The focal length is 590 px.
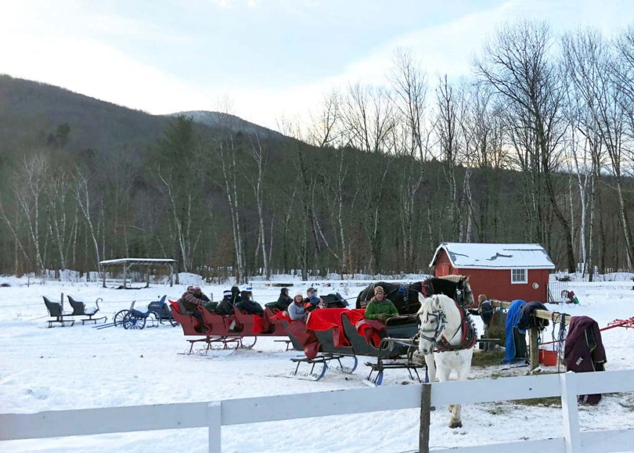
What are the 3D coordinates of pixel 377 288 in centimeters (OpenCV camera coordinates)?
(107, 108, 1025)

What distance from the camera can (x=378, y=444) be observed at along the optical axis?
611 cm

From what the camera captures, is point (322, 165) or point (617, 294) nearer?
point (617, 294)

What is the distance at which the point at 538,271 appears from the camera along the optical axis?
83.6 ft

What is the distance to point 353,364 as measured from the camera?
11.9 metres

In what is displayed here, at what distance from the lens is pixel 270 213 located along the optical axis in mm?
58219

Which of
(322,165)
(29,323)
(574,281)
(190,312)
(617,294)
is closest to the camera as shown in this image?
(190,312)

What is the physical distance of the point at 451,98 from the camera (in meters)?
40.7

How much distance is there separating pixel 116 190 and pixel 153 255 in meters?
6.79

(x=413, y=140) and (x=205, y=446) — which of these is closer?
(x=205, y=446)

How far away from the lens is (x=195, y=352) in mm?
13445

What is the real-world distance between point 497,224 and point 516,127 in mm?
9393

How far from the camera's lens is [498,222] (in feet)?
153

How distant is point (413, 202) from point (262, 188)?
35.8ft

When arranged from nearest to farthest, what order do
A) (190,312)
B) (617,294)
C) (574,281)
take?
(190,312), (617,294), (574,281)

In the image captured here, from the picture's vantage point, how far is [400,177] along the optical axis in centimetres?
4084

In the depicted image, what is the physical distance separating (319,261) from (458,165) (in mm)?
12103

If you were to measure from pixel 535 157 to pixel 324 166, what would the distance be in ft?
45.5

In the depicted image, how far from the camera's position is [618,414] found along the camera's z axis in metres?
7.29

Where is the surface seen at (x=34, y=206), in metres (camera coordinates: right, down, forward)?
(-22.85, -1.63, 47.41)

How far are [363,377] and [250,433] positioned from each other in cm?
426

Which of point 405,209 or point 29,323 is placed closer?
point 29,323

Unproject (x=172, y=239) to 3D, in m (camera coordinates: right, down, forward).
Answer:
(-10.58, 0.93, 42.91)
